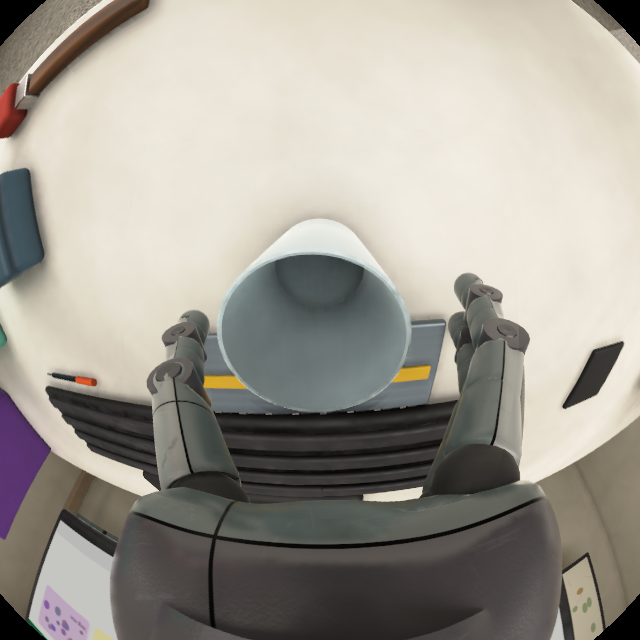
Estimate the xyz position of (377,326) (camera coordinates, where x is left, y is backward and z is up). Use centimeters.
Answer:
(-2.8, -12.3, -0.3)

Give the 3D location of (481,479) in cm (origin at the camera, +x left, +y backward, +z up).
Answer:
(-2.7, -3.1, -2.7)

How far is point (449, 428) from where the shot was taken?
7.0 centimetres

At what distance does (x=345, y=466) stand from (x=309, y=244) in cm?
26.3

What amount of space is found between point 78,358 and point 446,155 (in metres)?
0.468

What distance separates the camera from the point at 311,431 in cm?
23.9

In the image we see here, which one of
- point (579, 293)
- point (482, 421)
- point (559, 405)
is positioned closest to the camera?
point (482, 421)

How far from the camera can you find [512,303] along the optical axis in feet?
0.604

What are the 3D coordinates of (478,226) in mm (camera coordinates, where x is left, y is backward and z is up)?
(-118, -155, 70)

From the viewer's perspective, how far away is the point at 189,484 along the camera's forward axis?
0.144 ft

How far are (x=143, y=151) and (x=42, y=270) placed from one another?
22.4 centimetres

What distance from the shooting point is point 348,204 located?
0.506 feet

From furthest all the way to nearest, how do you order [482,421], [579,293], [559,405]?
[559,405] > [579,293] > [482,421]

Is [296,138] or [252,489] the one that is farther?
[252,489]

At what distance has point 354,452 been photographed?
0.259 m

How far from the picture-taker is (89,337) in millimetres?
218

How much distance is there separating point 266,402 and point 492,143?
0.972 feet

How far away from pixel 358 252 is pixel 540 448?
590 mm

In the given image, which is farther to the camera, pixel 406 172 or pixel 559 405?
pixel 559 405

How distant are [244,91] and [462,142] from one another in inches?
5.94

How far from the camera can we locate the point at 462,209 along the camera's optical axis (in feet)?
0.492

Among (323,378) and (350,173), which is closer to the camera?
(323,378)

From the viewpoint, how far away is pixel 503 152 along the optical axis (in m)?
0.123
